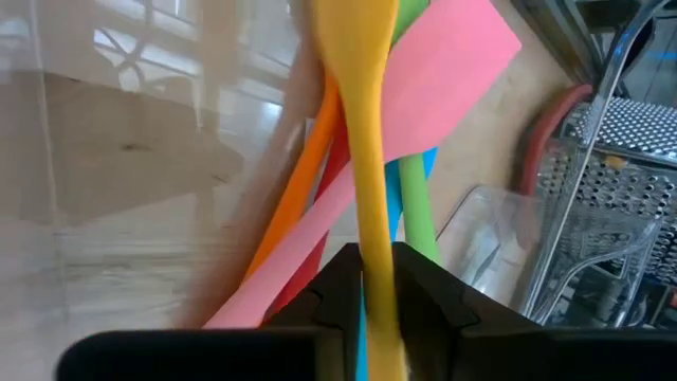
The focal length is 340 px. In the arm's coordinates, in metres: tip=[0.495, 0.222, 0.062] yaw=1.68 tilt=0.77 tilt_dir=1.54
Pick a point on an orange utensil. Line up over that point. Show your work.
Orange utensil: at (302, 201)
Going straight down, the gripper lands at: (317, 223)
Offset right in the picture ≈ -0.001 m
Offset up in the picture ≈ 0.006 m
Picture right, in the arm's axes = (cos(yaw), sin(yaw)) = (cos(1.68), sin(1.68)) = (-0.109, 0.994)
Picture up, in the arm's axes = (-sin(yaw), cos(yaw)) = (-0.994, -0.109)
Move = offset right × picture right + offset up × picture up = -0.001 × (-0.109, 0.994) + 0.006 × (-0.994, -0.109) = (-0.006, -0.002) m
New position = tip + move = (0.495, 0.222) + (-0.006, -0.002) = (0.489, 0.220) m
Length of the move = √((-0.006)² + (-0.002)²) = 0.006 m
Lined up already (within 0.02 m)? 0.006 < 0.02, so yes
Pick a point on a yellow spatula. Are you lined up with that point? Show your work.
Yellow spatula: at (364, 159)
Going straight down, the gripper lands at: (317, 223)
Offset right in the picture ≈ -0.004 m
Offset up in the picture ≈ 0.033 m
Picture right, in the arm's axes = (cos(yaw), sin(yaw)) = (cos(1.68), sin(1.68)) = (-0.109, 0.994)
Picture up, in the arm's axes = (-sin(yaw), cos(yaw)) = (-0.994, -0.109)
Move = offset right × picture right + offset up × picture up = -0.004 × (-0.109, 0.994) + 0.033 × (-0.994, -0.109) = (-0.032, -0.008) m
New position = tip + move = (0.495, 0.222) + (-0.032, -0.008) = (0.463, 0.214) m
Length of the move = √((-0.032)² + (-0.008)²) = 0.033 m
Lined up (within 0.02 m)? 0.033 ≥ 0.02, so no
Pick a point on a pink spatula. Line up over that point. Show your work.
Pink spatula: at (424, 95)
Going straight down, the gripper lands at: (317, 223)
Offset right in the picture ≈ 0.033 m
Offset up in the picture ≈ 0.044 m
Picture right, in the arm's axes = (cos(yaw), sin(yaw)) = (cos(1.68), sin(1.68)) = (-0.109, 0.994)
Picture up, in the arm's axes = (-sin(yaw), cos(yaw)) = (-0.994, -0.109)
Move = offset right × picture right + offset up × picture up = 0.033 × (-0.109, 0.994) + 0.044 × (-0.994, -0.109) = (-0.047, 0.028) m
New position = tip + move = (0.495, 0.222) + (-0.047, 0.028) = (0.448, 0.250) m
Length of the move = √((-0.047)² + 0.028²) = 0.055 m
Lined up already (within 0.02 m)? 0.055 ≥ 0.02, so no
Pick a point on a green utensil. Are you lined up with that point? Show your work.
Green utensil: at (416, 216)
Going straight down, the gripper lands at: (317, 223)
Offset right in the picture ≈ 0.027 m
Offset up in the picture ≈ 0.001 m
Picture right, in the arm's axes = (cos(yaw), sin(yaw)) = (cos(1.68), sin(1.68)) = (-0.109, 0.994)
Picture up, in the arm's axes = (-sin(yaw), cos(yaw)) = (-0.994, -0.109)
Move = offset right × picture right + offset up × picture up = 0.027 × (-0.109, 0.994) + 0.001 × (-0.994, -0.109) = (-0.004, 0.027) m
New position = tip + move = (0.495, 0.222) + (-0.004, 0.027) = (0.491, 0.249) m
Length of the move = √((-0.004)² + 0.027²) = 0.027 m
Lined up (within 0.02 m)? 0.027 ≥ 0.02, so no
